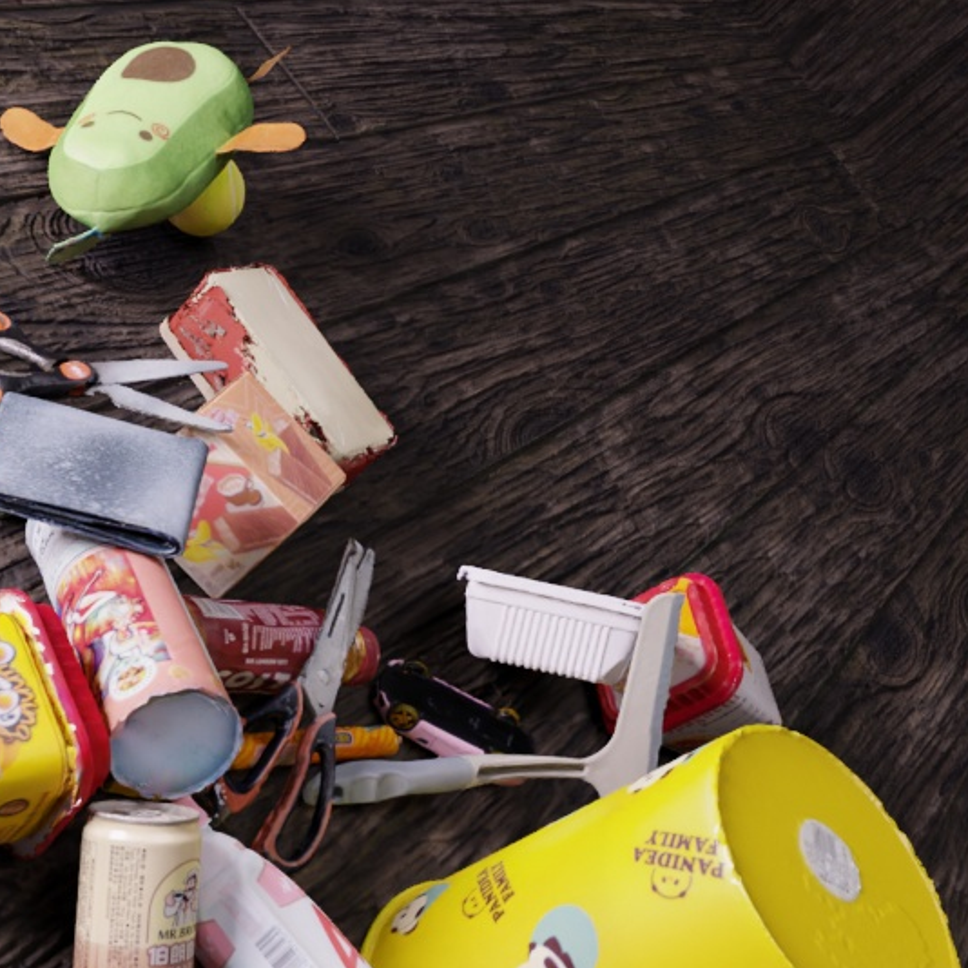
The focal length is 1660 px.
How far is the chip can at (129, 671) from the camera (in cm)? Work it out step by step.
Opposite edges: (55, 525), (156, 799)
Physical span across the view ≈ 15.6 cm
Apparent span = √((156 − 55)² + (799 − 525)²) = 292 px
Depth = focal length × physical span / apparent span = 1660 × 15.6 / 292 = 88.7 cm
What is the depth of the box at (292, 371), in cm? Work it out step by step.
Opposite edges: (207, 274), (356, 477)
Physical span across the view ≈ 17.8 cm
Apparent span = √((356 − 207)² + (477 − 274)²) = 252 px
Depth = focal length × physical span / apparent span = 1660 × 17.8 / 252 = 117.3 cm
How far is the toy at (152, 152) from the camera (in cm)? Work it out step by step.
Opposite edges: (18, 147), (283, 51)
Physical span across the view ≈ 19.8 cm
Apparent span = √((283 − 18)² + (147 − 51)²) = 282 px
Depth = focal length × physical span / apparent span = 1660 × 19.8 / 282 = 116.6 cm
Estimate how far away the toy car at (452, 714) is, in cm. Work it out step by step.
Opposite edges: (377, 672), (531, 752)
Physical span across the view ≈ 11.6 cm
Apparent span = √((531 − 377)² + (752 − 672)²) = 174 px
Depth = focal length × physical span / apparent span = 1660 × 11.6 / 174 = 110.7 cm
